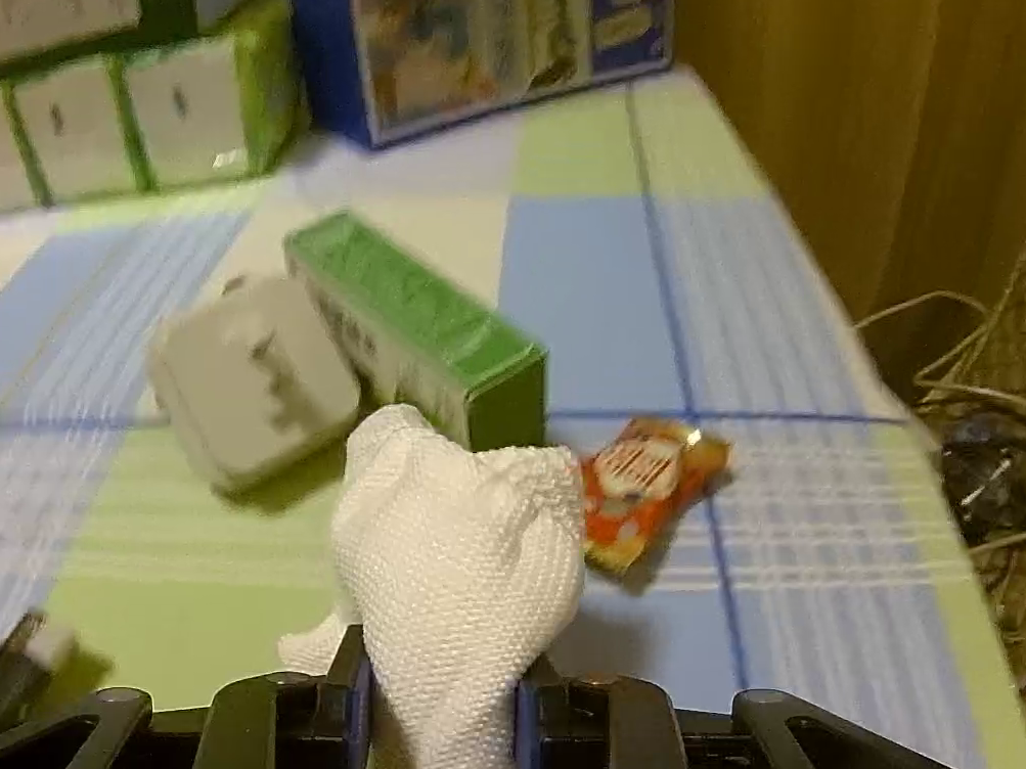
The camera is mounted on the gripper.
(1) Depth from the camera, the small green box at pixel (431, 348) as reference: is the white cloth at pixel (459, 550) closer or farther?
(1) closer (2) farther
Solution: (1)
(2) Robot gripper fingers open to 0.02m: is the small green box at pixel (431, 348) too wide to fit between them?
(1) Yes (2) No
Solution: (1)
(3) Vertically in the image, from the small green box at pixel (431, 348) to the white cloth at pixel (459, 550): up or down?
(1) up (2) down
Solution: (2)
